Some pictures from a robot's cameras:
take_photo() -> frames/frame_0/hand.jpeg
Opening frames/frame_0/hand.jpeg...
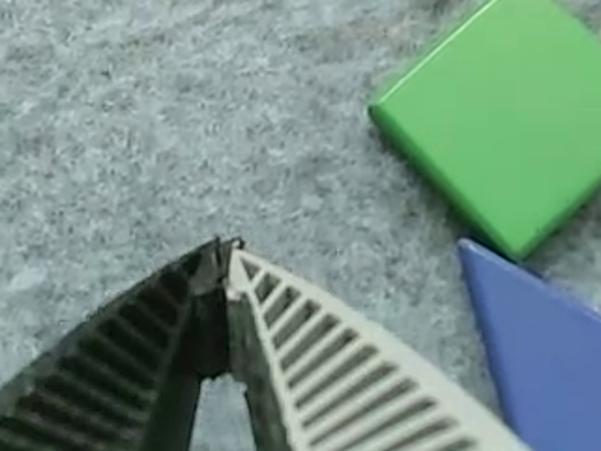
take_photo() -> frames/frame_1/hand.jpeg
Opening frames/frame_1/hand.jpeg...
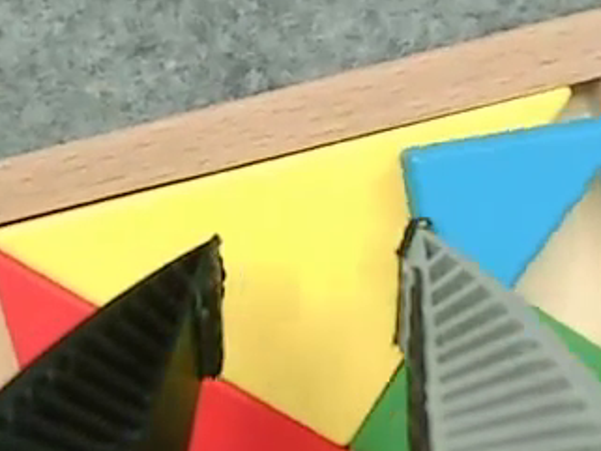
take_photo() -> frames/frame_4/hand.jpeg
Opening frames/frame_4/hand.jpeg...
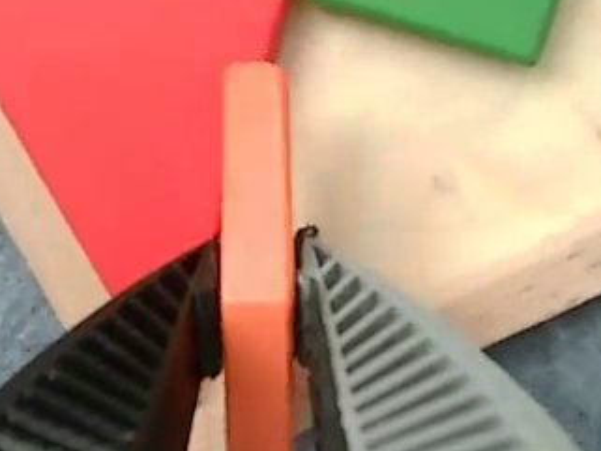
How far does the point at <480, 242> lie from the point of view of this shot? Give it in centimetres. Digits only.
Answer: 13.8
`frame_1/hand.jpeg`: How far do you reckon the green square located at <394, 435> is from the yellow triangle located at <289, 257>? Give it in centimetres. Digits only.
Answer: 3.4
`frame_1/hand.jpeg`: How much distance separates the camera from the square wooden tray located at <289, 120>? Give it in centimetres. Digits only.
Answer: 13.2
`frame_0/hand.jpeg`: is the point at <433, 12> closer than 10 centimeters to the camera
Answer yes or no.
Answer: no
